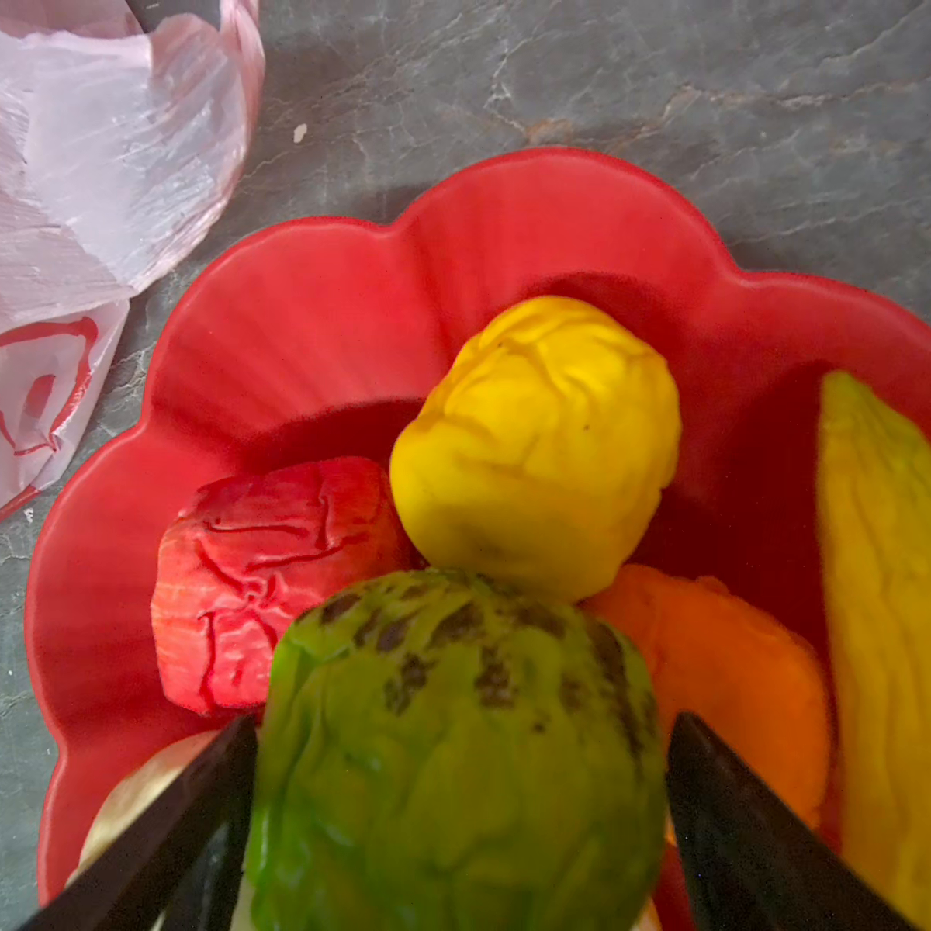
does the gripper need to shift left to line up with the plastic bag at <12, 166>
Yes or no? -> Yes
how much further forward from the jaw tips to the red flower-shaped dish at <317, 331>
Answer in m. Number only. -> 0.096
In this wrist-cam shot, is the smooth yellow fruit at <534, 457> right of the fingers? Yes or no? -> Yes
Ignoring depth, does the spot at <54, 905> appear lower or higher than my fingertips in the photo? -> Lower
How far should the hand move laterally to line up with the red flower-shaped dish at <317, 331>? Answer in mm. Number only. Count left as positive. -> 40
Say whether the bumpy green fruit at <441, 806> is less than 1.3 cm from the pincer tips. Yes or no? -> No
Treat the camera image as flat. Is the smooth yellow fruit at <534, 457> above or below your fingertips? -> Above
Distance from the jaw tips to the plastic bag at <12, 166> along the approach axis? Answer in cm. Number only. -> 11.5
